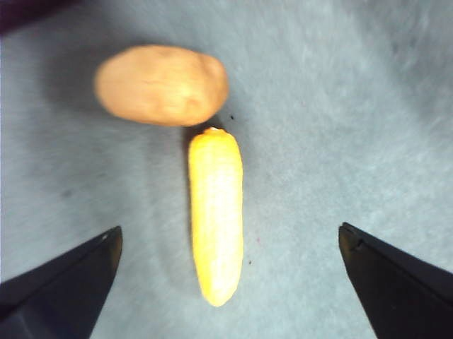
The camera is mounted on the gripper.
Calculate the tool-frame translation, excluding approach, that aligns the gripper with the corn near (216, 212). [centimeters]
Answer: left 1.2 cm, down 4.2 cm
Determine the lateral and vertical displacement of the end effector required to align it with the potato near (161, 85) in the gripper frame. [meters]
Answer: left 0.048 m, up 0.049 m
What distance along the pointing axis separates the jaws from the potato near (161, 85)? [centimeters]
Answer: 11.1 cm
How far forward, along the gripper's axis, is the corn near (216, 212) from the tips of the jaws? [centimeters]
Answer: 9.8 cm
